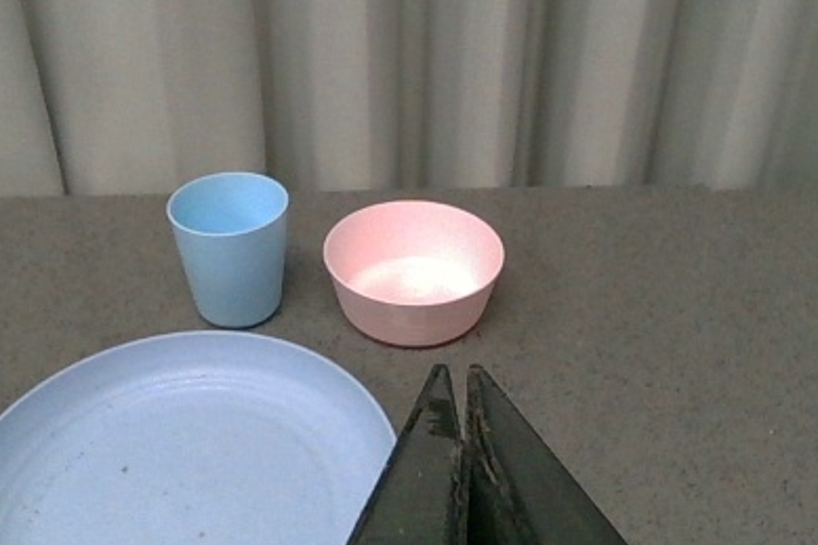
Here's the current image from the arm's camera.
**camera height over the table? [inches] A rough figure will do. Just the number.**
14

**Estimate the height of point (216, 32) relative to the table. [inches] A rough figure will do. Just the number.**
6

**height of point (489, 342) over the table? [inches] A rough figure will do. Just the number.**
0

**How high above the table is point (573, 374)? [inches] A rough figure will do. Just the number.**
0

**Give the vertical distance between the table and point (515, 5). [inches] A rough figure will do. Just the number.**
6

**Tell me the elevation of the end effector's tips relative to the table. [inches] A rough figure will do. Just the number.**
11

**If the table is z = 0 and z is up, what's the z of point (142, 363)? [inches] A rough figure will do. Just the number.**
1

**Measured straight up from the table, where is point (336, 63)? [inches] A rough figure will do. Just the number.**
4

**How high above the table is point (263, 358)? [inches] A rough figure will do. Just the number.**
1

